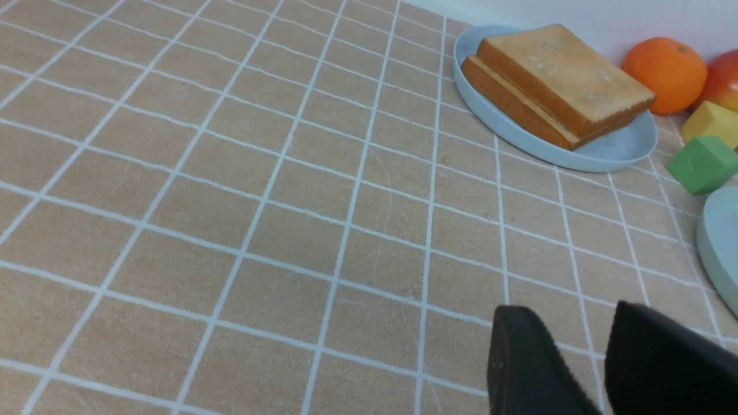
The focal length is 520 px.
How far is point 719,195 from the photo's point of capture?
0.40 meters

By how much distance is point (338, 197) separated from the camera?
11.57 inches

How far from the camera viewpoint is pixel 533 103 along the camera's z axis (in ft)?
1.31

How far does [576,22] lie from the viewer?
0.52 meters

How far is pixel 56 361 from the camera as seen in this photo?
0.19 meters

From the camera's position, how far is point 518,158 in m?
0.38

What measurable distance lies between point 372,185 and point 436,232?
47 mm

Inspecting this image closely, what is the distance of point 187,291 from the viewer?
22.4 centimetres

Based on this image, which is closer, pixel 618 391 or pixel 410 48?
pixel 618 391

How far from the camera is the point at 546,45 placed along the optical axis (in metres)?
0.43

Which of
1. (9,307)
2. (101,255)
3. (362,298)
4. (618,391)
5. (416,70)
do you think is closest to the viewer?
(618,391)

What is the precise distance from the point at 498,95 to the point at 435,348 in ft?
0.79

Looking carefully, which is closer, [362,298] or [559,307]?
[362,298]

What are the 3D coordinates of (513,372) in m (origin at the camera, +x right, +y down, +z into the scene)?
(0.025, 0.028, 0.091)

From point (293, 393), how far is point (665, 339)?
0.482 ft

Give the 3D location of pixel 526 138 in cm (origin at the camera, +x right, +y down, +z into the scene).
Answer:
(11.1, -5.5, 37.6)

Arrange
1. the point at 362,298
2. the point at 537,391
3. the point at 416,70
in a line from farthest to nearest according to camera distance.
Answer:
the point at 416,70
the point at 362,298
the point at 537,391

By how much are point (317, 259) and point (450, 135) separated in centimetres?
16.2

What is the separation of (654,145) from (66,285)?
408 millimetres

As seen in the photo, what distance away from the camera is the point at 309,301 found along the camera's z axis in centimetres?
24.0

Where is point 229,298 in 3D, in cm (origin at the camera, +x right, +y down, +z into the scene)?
(-6.3, 3.7, 22.8)

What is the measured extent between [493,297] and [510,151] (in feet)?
0.47
